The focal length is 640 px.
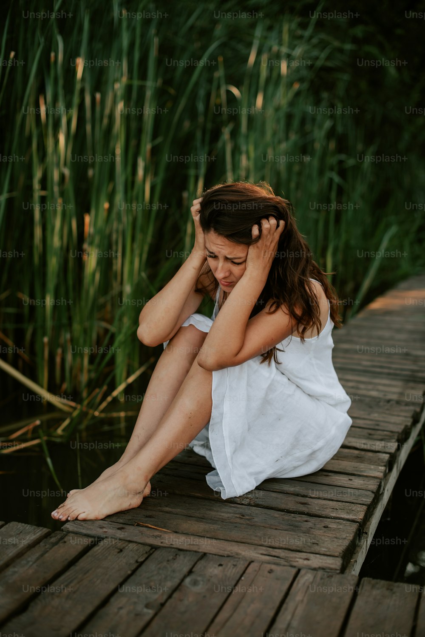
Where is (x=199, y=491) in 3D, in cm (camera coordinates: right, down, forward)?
(-4, 48, 176)

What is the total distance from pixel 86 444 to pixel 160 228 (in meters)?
1.21

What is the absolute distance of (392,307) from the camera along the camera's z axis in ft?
13.8

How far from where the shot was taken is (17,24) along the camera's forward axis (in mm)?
2336

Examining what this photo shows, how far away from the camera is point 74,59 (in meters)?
2.53

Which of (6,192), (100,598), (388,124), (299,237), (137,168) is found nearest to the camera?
(100,598)

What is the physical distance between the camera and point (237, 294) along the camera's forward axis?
1667 millimetres

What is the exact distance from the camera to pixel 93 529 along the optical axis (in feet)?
5.02

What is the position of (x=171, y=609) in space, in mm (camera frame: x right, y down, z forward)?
(-81, 573, 1256)

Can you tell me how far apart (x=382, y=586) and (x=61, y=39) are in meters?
2.07

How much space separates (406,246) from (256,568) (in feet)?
13.7

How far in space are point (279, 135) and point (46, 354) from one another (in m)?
1.57

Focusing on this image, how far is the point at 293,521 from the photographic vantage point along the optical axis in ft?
5.24

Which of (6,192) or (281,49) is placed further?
(281,49)

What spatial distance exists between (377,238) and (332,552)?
3381mm

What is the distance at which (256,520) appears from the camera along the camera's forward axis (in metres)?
1.59

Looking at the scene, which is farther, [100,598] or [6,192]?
[6,192]

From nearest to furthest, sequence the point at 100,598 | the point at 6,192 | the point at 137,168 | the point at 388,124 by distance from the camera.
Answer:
the point at 100,598 → the point at 6,192 → the point at 137,168 → the point at 388,124

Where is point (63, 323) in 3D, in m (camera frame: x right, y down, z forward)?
(-0.61, 0.02, 2.60)

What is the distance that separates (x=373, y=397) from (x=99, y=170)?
1.43 metres

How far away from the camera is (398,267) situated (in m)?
5.27

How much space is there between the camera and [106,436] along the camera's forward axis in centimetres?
263

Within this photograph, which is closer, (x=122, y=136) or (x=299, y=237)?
(x=299, y=237)
